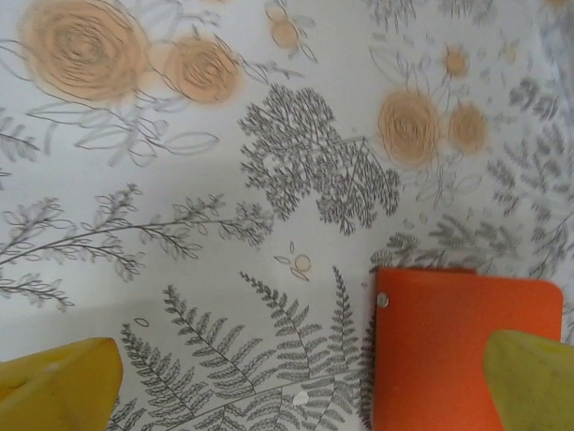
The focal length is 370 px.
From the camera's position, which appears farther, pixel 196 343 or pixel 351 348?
pixel 351 348

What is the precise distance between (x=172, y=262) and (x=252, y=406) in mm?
67

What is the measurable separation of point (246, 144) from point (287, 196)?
28mm

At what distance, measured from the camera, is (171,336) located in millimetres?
138

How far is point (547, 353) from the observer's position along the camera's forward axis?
7.4 cm

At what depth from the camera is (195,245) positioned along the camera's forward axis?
0.143 meters

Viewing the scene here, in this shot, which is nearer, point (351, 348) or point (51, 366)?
point (51, 366)

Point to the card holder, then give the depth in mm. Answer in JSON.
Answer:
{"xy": [460, 360], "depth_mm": 157}

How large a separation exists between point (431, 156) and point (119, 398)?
0.179 meters

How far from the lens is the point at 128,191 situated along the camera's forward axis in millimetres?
136

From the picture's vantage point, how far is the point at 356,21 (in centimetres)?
17.9

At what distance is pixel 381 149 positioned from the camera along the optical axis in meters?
0.180

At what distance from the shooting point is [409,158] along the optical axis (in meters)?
0.187

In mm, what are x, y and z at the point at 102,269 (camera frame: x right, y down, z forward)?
(-66, 19, 131)

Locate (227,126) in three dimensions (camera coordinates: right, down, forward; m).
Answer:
(-0.025, -0.037, 0.151)

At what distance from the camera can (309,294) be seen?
161mm

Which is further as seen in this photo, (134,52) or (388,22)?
(388,22)

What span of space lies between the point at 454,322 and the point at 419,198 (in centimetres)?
6.4
